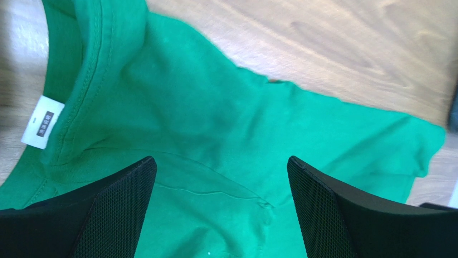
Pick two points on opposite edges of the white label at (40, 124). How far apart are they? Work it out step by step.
Physical size ≈ 3.2 cm
Endpoints: (32, 145), (52, 99)
Size in the image = √((52 - 32)² + (145 - 99)²) = 50 px
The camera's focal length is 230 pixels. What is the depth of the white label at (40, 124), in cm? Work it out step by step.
Distance from the camera = focal length × physical size / size in the image = 230 × 3.2 / 50 = 14.7 cm
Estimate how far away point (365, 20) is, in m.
0.28
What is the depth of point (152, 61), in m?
0.16
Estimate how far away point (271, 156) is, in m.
0.24
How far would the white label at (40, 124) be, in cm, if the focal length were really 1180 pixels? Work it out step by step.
Distance from the camera = focal length × physical size / size in the image = 1180 × 3.2 / 50 = 75.5 cm
